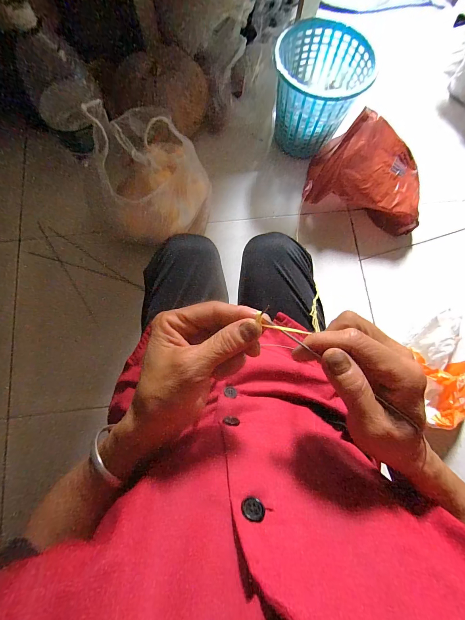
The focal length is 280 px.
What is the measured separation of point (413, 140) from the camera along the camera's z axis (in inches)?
38.79

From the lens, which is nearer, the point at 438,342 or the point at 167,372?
the point at 167,372

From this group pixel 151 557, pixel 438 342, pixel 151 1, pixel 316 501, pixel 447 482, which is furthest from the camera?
pixel 151 1

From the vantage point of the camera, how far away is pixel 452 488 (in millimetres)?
244

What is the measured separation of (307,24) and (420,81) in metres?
0.569

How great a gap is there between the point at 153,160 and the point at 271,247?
1.384ft

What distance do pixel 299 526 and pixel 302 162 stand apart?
986 millimetres

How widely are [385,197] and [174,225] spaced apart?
586 millimetres

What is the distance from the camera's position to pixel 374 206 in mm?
790

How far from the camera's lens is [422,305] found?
0.803m

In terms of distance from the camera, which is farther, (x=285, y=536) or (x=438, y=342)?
(x=438, y=342)

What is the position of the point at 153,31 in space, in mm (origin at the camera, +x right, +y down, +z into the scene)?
(-226, -794, 806)

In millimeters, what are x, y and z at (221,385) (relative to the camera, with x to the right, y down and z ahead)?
(-14, 99, 371)

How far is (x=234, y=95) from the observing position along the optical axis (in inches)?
34.62

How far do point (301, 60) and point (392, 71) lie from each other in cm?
51.8

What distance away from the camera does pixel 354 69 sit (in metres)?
0.775

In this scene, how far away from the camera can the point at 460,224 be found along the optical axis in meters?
0.900

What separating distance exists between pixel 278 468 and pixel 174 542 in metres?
0.093

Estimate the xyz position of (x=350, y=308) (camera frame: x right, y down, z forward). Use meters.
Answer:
(0.343, -0.005, 0.824)

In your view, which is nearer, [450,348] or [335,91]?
[450,348]

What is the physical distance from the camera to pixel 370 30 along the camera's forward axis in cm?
117.4

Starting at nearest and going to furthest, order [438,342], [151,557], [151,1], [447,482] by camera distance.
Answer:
[151,557], [447,482], [438,342], [151,1]

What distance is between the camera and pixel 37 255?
0.865 m
